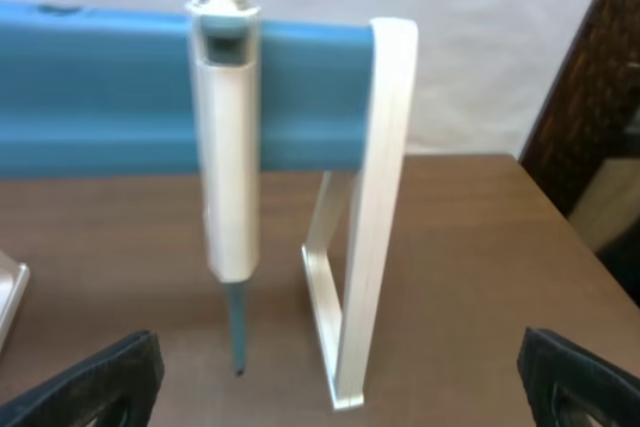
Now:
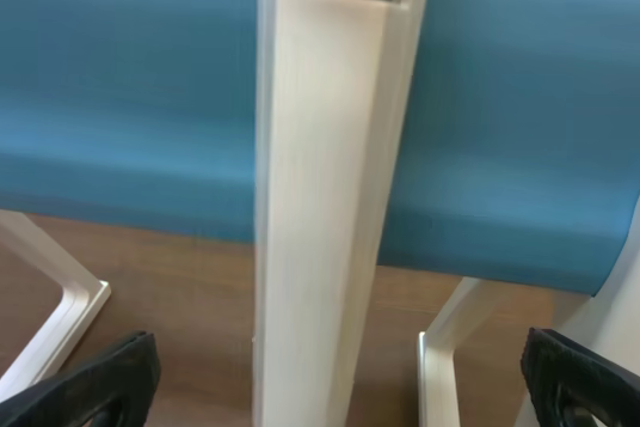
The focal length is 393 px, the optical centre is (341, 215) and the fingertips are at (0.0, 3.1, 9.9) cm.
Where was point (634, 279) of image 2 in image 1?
[368, 158]
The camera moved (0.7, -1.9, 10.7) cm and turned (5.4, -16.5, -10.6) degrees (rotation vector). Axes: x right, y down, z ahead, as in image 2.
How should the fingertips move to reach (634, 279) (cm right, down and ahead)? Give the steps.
In image 1: (368, 158)
Lens distortion: small
Without the rotation = (368, 158) rotated by (-5.4, 16.5, 10.6) degrees = (493, 210)
Disparity in x = 493 - 634 = -141 px
Pixels from centre = 493 - 341 = 152 px
Depth = (focal length · move right - pixels from centre · move ahead) / disparity = (393 · 0.7 - 152 · 10.7) / (-141) = (275.1 - 1626.4) / (-141) = -1351.3 / (-141) = 9.6 cm
Right of the camera = (x - centre x) · depth / focal length = (634 - 341) · 9.6 / 393 = 7.2 cm
Down from the camera = (y - centre y) · depth / focal length = (279 - 215) · 9.6 / 393 = 1.6 cm
Offset = (right, down, depth) - fingertips = (7.2, 1.6, 9.6) - (0.0, 3.1, 9.9) = (7.2, -1.5, -0.3) cm
Between the fingers? no
